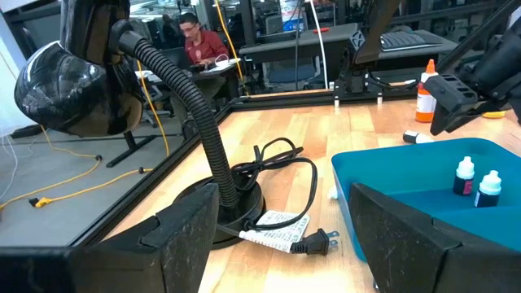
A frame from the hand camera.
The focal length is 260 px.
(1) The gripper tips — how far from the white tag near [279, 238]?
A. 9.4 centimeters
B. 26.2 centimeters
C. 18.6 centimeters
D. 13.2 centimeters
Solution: C. 18.6 centimeters
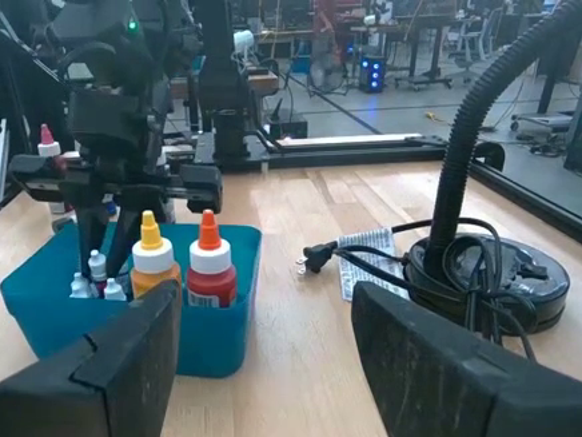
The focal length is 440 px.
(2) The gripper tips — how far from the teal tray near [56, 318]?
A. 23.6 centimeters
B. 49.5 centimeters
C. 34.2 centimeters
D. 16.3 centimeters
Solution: A. 23.6 centimeters
